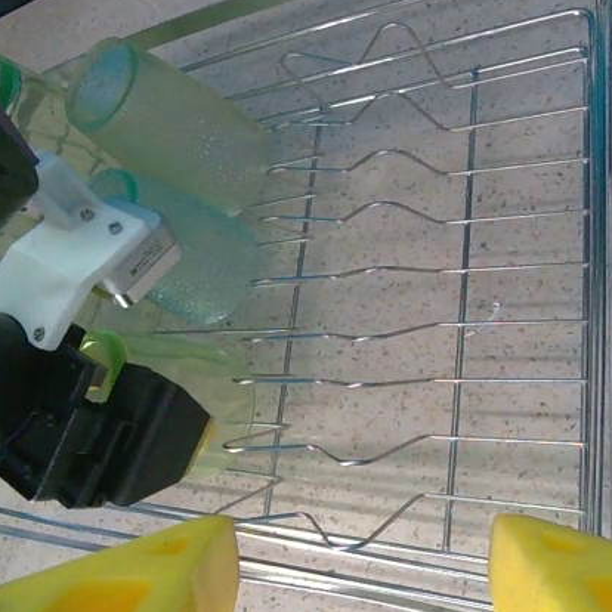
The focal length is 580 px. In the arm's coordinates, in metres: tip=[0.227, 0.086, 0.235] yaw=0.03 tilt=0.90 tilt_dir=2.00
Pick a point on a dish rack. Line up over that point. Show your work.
Dish rack: pixel (373, 331)
Spot straight below the gripper: (566, 535)
Offset right in the picture: about -0.100 m
Offset up in the picture: about 0.122 m
Picture right, in the arm's axes = (cos(yaw), sin(yaw)) = (cos(0.03), sin(0.03)) = (1.000, 0.030)
Picture up, in the arm's axes = (-sin(yaw), cos(yaw)) = (-0.030, 1.000)
Move = offset right * picture right + offset up * picture up = -0.100 * (1.000, 0.030) + 0.122 * (-0.030, 1.000) = (-0.104, 0.119) m
Target = tip + move = (0.227, 0.086) + (-0.104, 0.119) = (0.123, 0.205) m
Distance to move = sqrt((-0.104)^2 + 0.119^2) = 0.158 m
Already lined up (within 0.02 m)? 0.158 >= 0.02, so no
